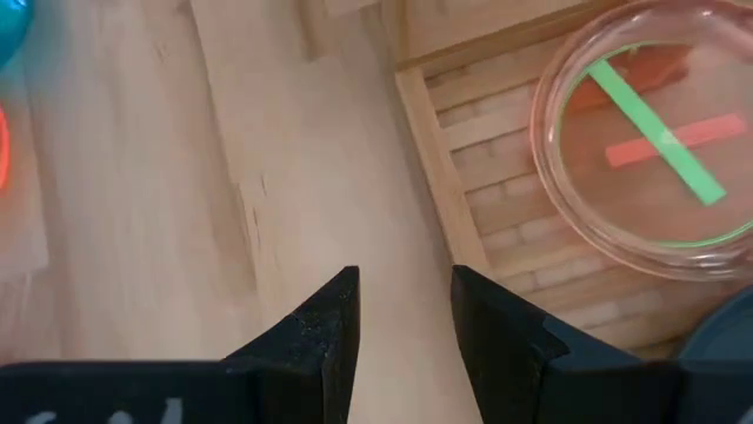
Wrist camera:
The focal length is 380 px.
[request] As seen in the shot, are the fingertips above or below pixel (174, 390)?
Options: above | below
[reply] above
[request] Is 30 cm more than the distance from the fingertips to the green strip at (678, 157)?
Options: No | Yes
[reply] Yes
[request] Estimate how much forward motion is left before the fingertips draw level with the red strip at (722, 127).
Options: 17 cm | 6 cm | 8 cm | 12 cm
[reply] 12 cm
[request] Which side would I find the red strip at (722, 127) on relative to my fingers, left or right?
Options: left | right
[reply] right
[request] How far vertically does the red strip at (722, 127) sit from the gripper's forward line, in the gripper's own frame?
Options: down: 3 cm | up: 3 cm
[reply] up: 3 cm
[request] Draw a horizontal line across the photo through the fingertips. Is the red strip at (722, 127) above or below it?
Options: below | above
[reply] above
